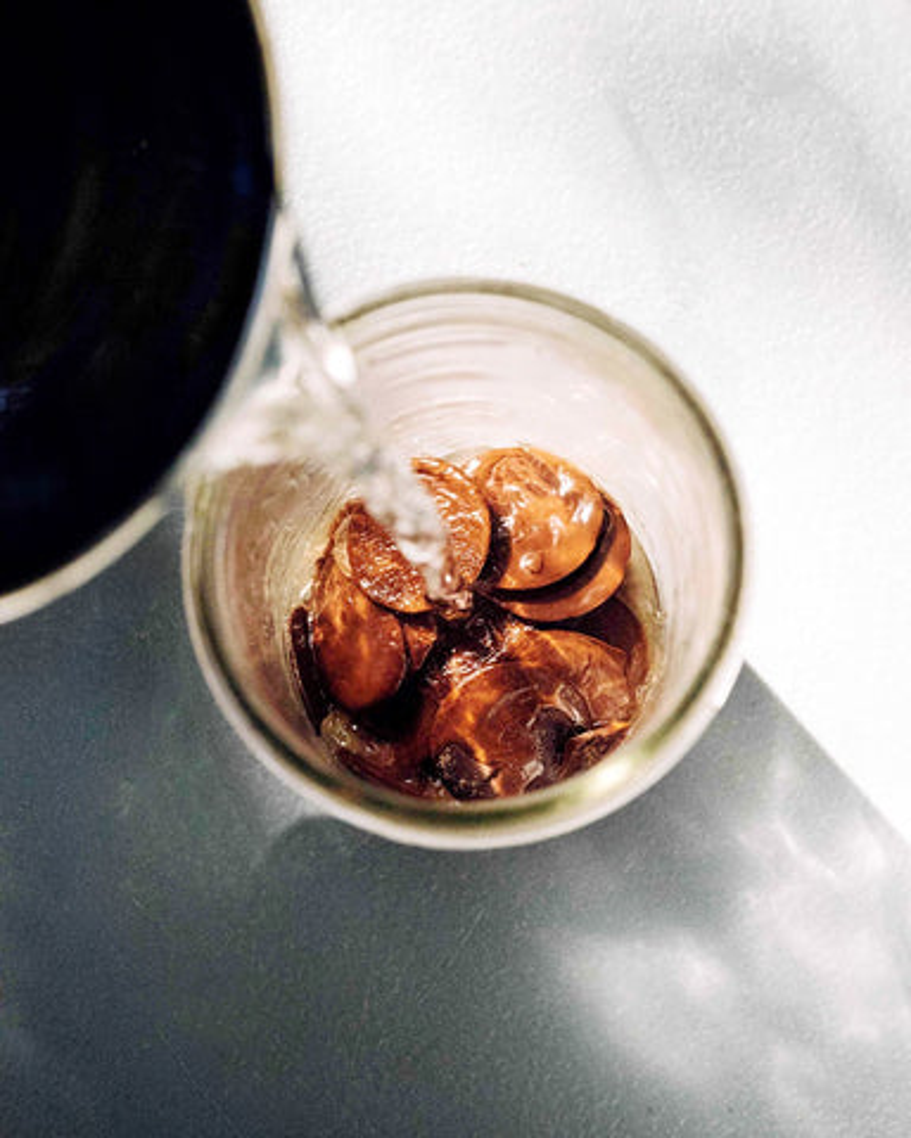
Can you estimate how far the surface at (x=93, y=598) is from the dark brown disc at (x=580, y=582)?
9.8 cm.
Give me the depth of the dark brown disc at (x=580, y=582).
30.0 cm.
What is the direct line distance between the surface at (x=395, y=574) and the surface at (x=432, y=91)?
10.2 cm.
